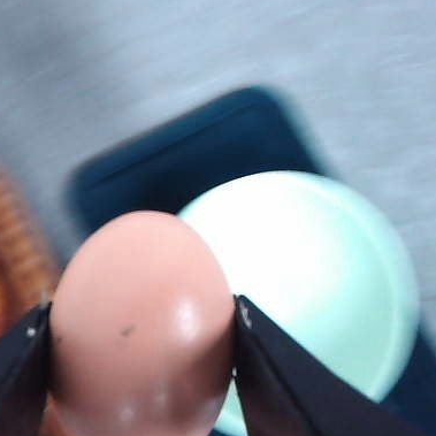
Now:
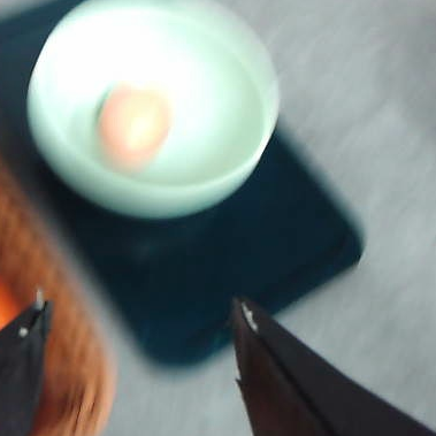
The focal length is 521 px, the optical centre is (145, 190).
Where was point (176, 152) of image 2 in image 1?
hidden
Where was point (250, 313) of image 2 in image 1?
on the gripper
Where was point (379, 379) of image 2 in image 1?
out of view
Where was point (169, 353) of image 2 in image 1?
out of view
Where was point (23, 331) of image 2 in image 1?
on the gripper
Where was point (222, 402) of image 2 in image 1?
out of view
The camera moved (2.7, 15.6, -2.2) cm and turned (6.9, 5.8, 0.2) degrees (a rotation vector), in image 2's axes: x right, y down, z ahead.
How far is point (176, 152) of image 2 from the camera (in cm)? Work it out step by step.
Same point in image 1: hidden, so can't triangulate
Depth by eye ≈ 33.9 cm
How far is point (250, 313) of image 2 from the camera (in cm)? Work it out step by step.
Same point in image 1: it moves with the camera, so can't triangulate
Depth by eye ≈ 11.7 cm
